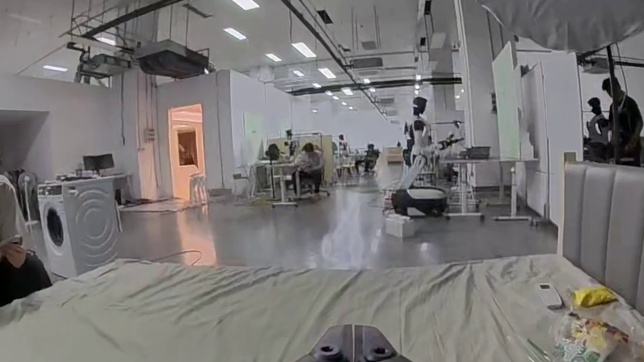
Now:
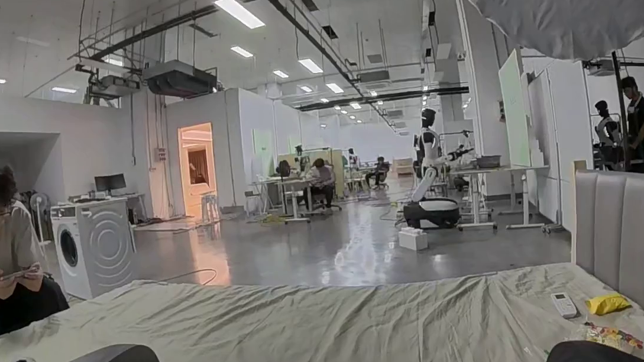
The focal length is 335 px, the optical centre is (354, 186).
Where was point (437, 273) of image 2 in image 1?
[423, 260]
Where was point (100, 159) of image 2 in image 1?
[89, 138]
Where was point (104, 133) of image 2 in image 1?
[94, 112]
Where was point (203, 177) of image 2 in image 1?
[192, 159]
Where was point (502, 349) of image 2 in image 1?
[485, 336]
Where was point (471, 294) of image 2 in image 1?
[455, 281]
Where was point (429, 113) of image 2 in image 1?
[420, 101]
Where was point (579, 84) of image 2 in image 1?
[572, 79]
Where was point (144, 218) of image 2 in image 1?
[132, 199]
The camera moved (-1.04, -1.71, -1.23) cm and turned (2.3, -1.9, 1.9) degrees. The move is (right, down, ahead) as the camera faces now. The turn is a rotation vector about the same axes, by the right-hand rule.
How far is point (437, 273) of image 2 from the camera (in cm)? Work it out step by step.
Match in image 1: (423, 260)
Lens distortion: small
Without the rotation = (423, 260) rotated by (-2.3, 1.9, -1.9) degrees = (438, 272)
Disparity in x = 438 - 437 = 1 px, too small to triangulate
Depth by eye ≈ 260.3 cm
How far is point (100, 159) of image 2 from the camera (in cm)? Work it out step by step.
Match in image 1: (89, 138)
Lens distortion: too large to triangulate
Depth by eye ≈ 658.9 cm
